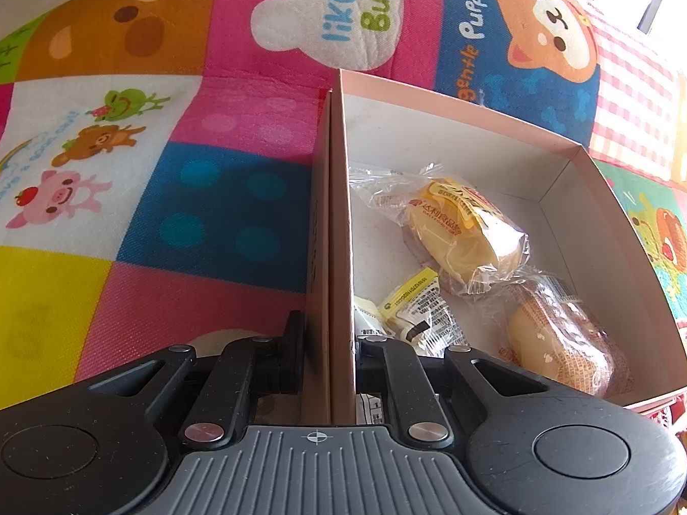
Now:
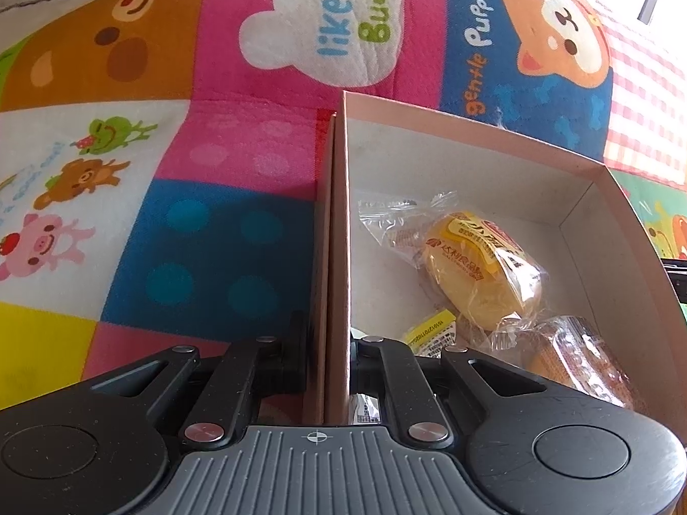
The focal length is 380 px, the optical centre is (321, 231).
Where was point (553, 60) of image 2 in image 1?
[542, 54]
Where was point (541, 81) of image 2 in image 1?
[529, 73]
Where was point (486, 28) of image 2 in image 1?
[479, 22]
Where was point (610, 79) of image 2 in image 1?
[597, 75]
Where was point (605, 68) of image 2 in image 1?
[592, 65]
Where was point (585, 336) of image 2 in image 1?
[563, 294]
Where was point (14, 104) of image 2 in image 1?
[31, 75]
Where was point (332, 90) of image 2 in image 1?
[333, 72]
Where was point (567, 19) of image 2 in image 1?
[557, 17]
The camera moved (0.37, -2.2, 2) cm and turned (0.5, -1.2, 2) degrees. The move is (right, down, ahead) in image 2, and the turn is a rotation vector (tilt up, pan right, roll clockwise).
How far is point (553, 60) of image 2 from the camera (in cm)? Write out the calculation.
In image 1: (542, 54)
Lens distortion: too large to triangulate
Depth: about 28.0 cm
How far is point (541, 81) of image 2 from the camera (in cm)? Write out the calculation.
In image 1: (529, 73)
Lens distortion: too large to triangulate
Depth: about 28.5 cm
